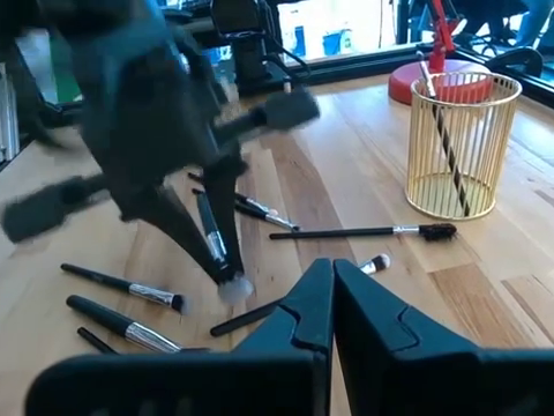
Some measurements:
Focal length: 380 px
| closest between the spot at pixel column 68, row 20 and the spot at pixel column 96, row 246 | The spot at pixel column 68, row 20 |
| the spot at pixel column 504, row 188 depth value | 328 millimetres |
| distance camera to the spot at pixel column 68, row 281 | 311 millimetres |
